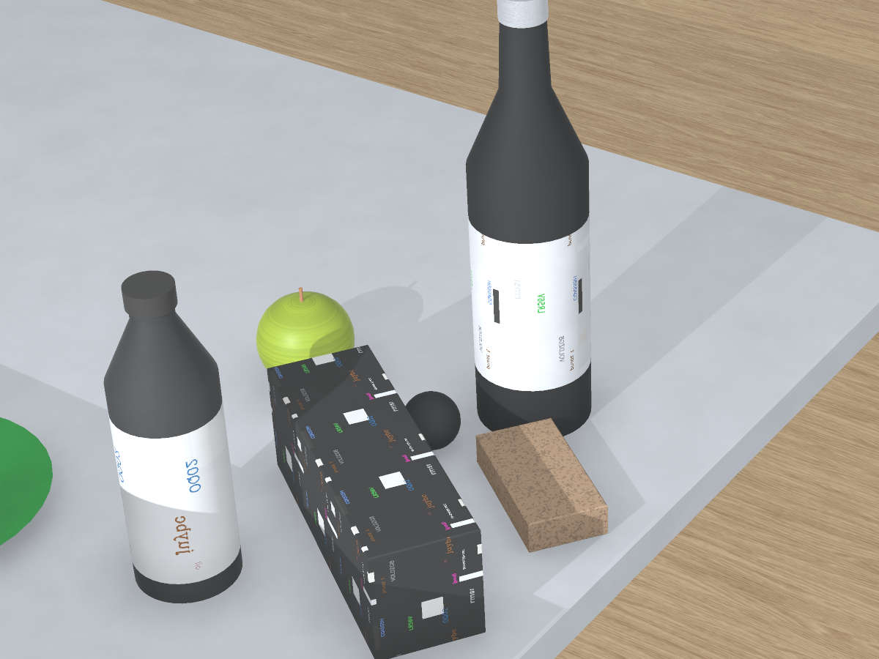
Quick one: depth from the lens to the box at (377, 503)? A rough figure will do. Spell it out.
One hundred twenty-four centimetres.

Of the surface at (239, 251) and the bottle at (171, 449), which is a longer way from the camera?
The surface at (239, 251).

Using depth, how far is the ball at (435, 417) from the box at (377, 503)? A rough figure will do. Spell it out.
Fifteen centimetres.

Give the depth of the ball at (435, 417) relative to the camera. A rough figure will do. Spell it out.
One hundred thirty-eight centimetres.

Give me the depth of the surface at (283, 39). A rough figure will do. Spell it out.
Three hundred fifty-four centimetres.

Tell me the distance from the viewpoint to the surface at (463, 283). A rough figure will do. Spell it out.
One hundred fifty-seven centimetres.

